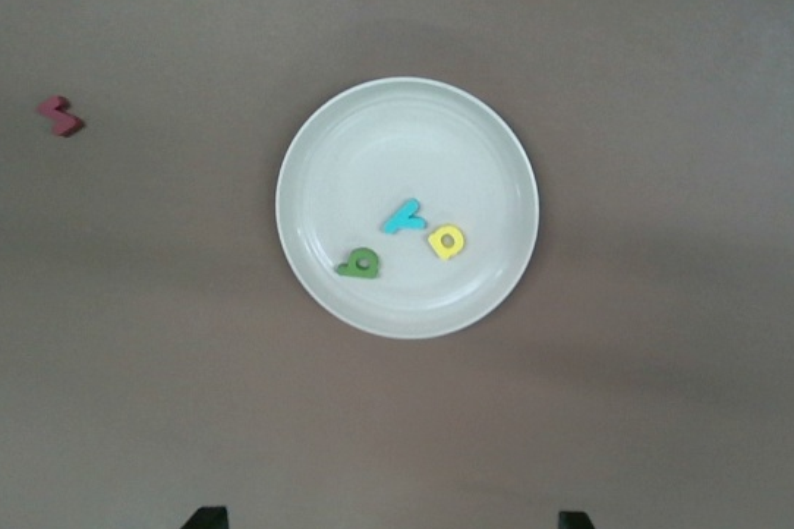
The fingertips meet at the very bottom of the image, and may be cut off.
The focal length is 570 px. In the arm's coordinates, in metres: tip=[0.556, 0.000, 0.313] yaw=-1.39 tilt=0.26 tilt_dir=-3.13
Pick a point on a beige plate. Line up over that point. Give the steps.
Beige plate: at (476, 139)
Spot straight below the gripper: (434, 251)
Offset right in the image ≈ 0.032 m
Offset up in the image ≈ 0.086 m
Image right, in the arm's axes = (cos(yaw), sin(yaw)) = (cos(-1.39), sin(-1.39)) = (0.180, -0.984)
Image up, in the arm's axes = (-sin(yaw), cos(yaw)) = (0.984, 0.180)
Move = offset right × image right + offset up × image up = 0.032 × (0.180, -0.984) + 0.086 × (0.984, 0.180) = (0.090, -0.016) m
New position = tip + move = (0.556, 0.000) + (0.090, -0.016) = (0.646, -0.016) m
Distance to move = √(0.090² + (-0.016)²) = 0.091 m
Lined up before moving (within 0.02 m)? 0.091 ≥ 0.02, so no
